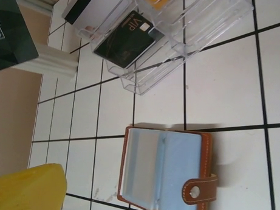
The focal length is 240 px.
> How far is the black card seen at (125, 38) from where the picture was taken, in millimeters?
Roughly 311 mm.
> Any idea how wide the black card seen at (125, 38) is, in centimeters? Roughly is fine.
Roughly 5 cm.
